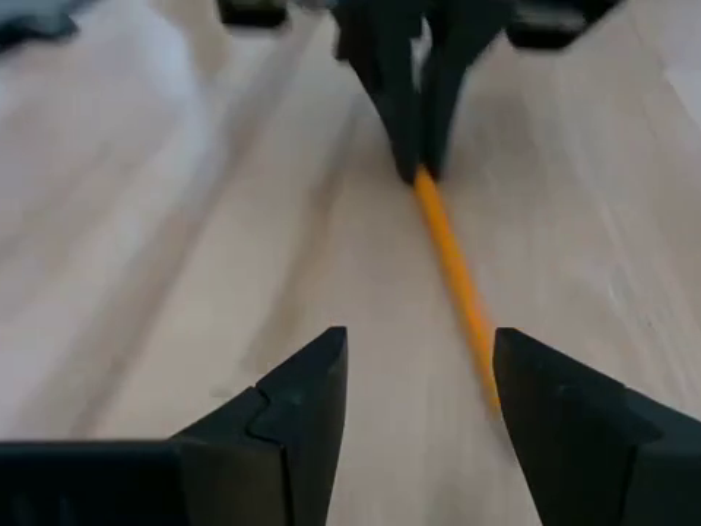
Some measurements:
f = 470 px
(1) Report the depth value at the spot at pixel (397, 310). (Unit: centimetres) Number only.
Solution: 16.5
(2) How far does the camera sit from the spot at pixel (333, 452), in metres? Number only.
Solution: 0.089
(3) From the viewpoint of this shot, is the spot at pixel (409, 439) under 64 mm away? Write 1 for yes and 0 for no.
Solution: 0
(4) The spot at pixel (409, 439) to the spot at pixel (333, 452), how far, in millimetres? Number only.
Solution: 51
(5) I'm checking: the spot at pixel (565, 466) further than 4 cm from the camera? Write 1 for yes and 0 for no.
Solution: 1
